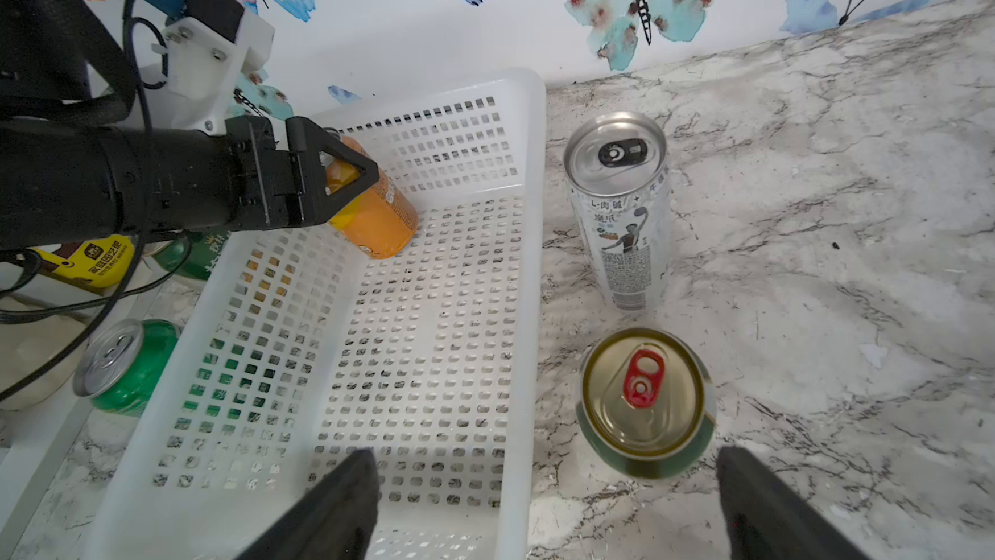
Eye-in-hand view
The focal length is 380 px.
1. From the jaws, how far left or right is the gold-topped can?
Right 4.4 cm
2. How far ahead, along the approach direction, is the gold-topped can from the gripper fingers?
~6.1 cm
